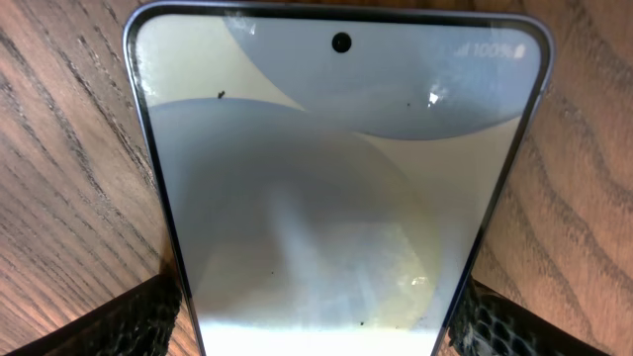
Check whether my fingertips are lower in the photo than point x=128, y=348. no
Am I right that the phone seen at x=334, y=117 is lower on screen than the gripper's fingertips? no
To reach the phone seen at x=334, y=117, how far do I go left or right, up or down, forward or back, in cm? 0.4 cm to the right, then 5.5 cm up, then 0.8 cm back
